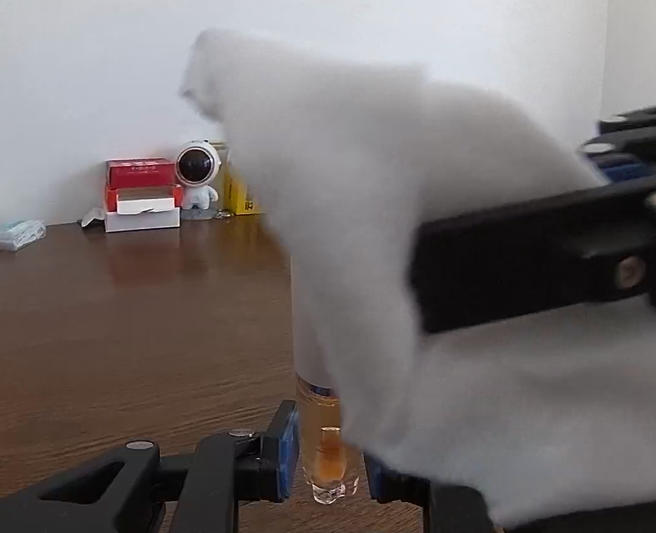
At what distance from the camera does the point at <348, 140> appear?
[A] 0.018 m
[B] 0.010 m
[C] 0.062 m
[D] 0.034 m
[C] 0.062 m
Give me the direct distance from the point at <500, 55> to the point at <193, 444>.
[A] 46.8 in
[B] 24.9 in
[A] 46.8 in
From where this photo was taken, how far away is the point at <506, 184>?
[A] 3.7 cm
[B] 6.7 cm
[B] 6.7 cm
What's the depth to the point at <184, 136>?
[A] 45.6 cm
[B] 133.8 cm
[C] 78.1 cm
[C] 78.1 cm
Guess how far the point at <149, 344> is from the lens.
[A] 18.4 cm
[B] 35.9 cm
[B] 35.9 cm
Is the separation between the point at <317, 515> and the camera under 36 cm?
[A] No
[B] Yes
[B] Yes
